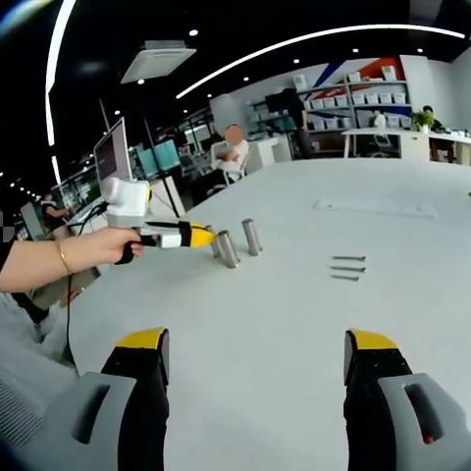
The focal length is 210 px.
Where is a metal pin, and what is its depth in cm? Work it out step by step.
Position in the image: (247, 225)
Opposite edges: (248, 219), (256, 256)
Apparent size = √((256 − 248)² + (256 − 219)²) = 38 px
Real size ≈ 6.8 cm
Distance = focal length × real size / apparent size = 210 × 6.8 / 38 = 37.6 cm
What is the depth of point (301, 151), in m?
3.854
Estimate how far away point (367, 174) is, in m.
0.618
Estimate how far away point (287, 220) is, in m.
0.457
